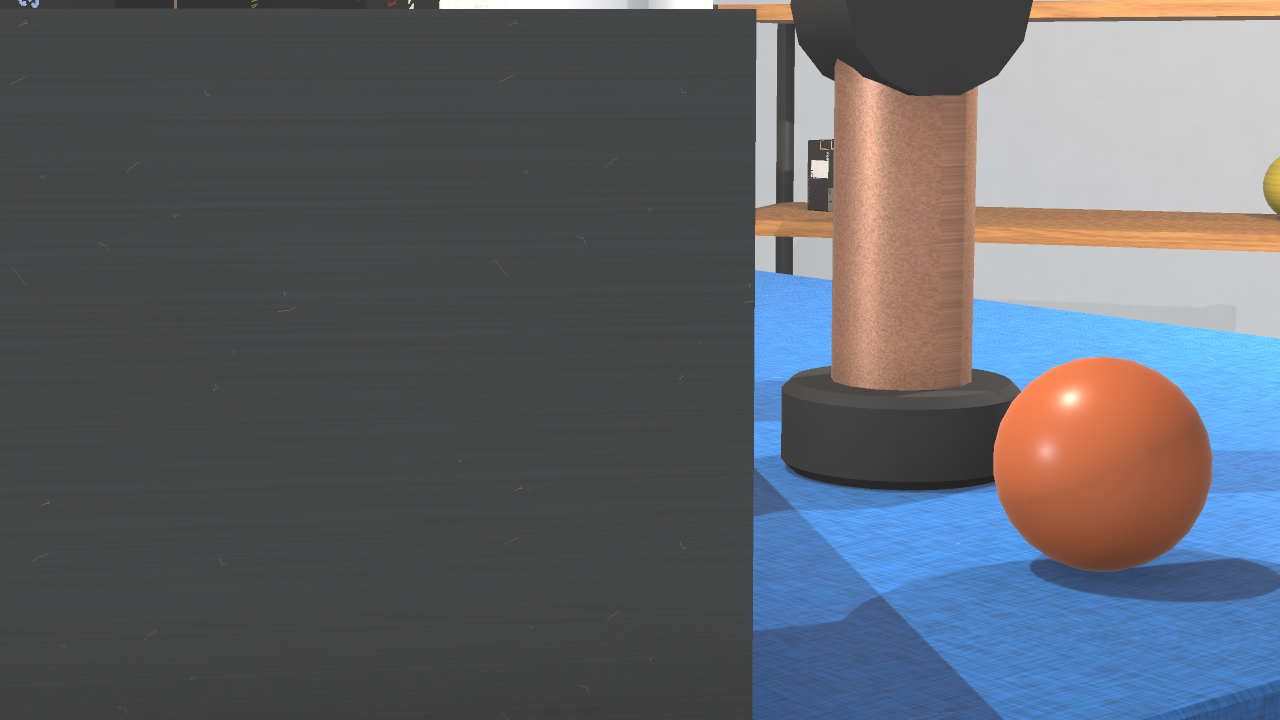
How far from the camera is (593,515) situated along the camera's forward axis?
1.533 ft

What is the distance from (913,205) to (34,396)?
1.296ft

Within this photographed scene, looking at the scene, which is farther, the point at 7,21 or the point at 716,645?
the point at 716,645

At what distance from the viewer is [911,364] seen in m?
0.77

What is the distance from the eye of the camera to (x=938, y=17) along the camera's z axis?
737 millimetres

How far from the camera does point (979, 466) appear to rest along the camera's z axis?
76.0 cm

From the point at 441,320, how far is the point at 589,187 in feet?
0.14

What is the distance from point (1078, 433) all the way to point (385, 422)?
0.24 meters

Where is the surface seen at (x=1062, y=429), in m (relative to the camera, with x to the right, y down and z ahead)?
(0.126, 0.021, 0.612)

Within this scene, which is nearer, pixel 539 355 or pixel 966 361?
pixel 539 355

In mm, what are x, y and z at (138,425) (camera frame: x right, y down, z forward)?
(-110, 14, 450)

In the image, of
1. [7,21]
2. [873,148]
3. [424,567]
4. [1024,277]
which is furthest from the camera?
[1024,277]

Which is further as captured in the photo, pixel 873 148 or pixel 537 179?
pixel 873 148

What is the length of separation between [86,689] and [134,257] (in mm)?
98

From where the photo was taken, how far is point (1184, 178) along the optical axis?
3810 mm

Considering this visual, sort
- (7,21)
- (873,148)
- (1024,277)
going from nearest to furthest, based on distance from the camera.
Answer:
(7,21), (873,148), (1024,277)

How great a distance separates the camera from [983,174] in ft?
12.95

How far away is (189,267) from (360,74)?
0.06 meters

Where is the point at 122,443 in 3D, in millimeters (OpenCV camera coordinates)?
(-114, 18, 450)

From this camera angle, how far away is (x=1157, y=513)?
60.9 centimetres

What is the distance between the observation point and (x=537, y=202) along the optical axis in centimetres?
45.5

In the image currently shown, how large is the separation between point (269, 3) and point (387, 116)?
18.6 centimetres

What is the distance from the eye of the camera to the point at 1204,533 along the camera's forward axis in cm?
68.9
